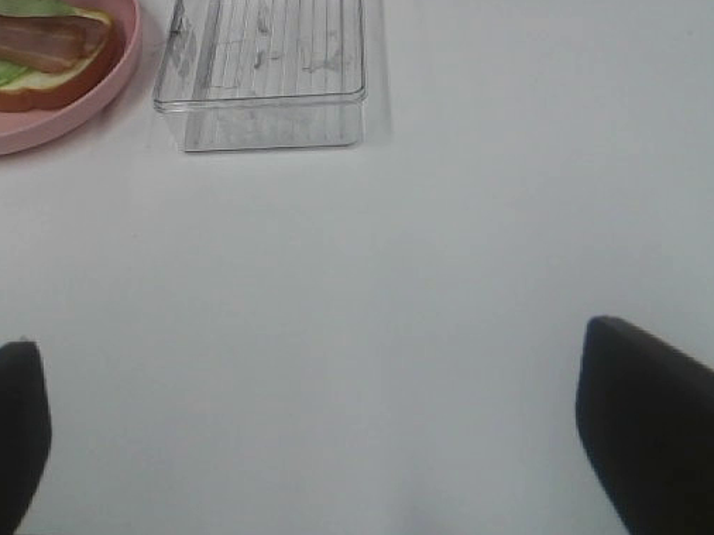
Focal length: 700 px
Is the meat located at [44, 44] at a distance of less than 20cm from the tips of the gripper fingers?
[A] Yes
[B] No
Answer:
[B]
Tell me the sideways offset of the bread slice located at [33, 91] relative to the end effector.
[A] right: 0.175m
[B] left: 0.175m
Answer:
[B]
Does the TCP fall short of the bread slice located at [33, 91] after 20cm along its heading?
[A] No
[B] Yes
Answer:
[B]
